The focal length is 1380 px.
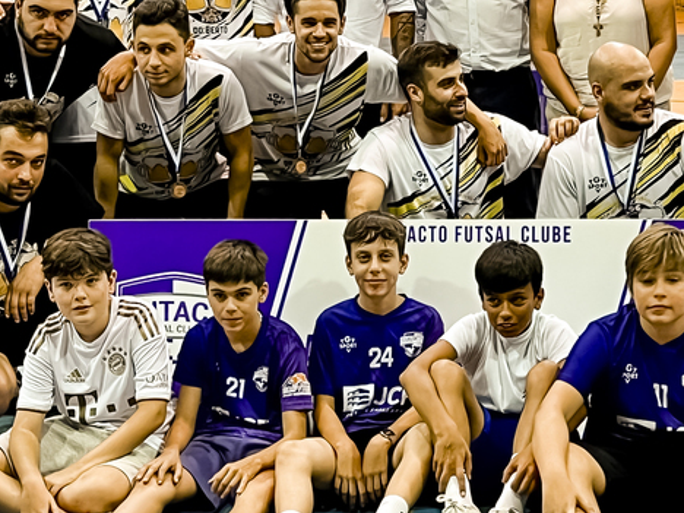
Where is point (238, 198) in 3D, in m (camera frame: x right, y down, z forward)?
(-0.45, -0.26, 6.08)

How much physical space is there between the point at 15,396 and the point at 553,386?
2.42 metres

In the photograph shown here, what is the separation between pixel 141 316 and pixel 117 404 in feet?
1.07

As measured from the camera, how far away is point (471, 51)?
657cm

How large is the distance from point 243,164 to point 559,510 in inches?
95.7

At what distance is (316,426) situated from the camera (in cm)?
512

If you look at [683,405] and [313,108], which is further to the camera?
[313,108]

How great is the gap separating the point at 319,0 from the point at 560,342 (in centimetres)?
189

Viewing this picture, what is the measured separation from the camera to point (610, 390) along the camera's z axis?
4631 mm

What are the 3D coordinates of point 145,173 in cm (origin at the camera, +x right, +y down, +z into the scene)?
(-86, -37, 618)

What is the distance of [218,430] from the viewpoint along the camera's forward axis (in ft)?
16.9

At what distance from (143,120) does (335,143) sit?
89cm

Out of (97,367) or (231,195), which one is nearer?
(97,367)

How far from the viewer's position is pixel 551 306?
5282mm

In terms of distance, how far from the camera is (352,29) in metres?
6.73

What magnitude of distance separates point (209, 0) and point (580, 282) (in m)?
2.55

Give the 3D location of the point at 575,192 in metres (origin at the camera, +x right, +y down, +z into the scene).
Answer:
(0.95, -0.26, 5.55)

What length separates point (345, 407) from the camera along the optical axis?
516cm

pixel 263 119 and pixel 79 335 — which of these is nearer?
pixel 79 335

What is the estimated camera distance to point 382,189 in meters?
5.71

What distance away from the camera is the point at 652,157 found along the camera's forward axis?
5.46 metres
